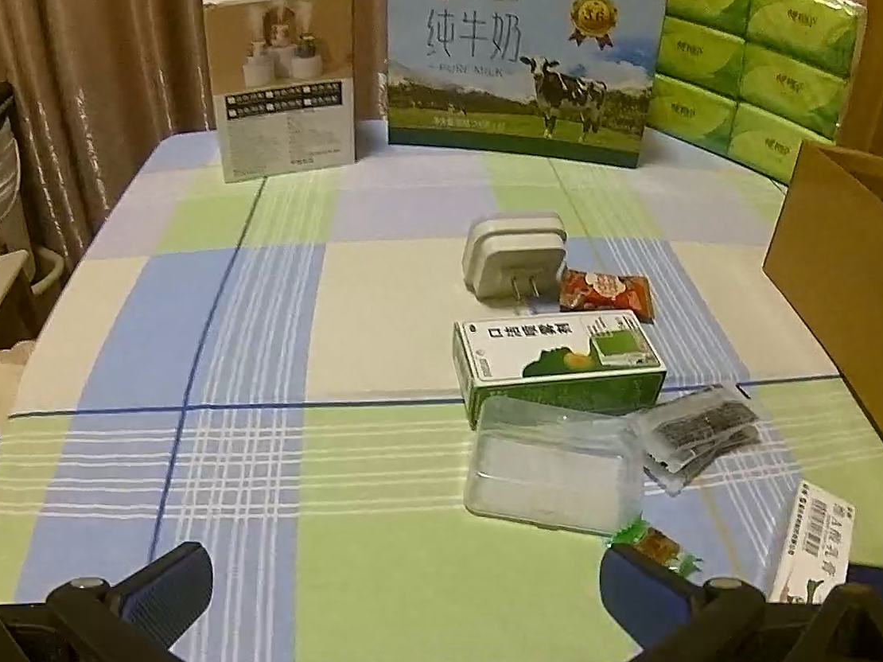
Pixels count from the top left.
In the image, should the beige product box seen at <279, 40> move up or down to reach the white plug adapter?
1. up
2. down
2
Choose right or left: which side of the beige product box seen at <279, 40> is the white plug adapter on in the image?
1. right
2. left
1
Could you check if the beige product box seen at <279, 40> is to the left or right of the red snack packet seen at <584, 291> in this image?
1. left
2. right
1
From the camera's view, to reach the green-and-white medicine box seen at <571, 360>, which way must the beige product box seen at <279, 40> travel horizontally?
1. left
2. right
2
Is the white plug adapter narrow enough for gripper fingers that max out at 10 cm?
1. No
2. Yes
2
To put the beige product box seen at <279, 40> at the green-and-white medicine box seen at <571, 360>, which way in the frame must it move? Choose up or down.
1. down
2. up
1
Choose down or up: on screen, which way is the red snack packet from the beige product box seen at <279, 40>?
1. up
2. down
2
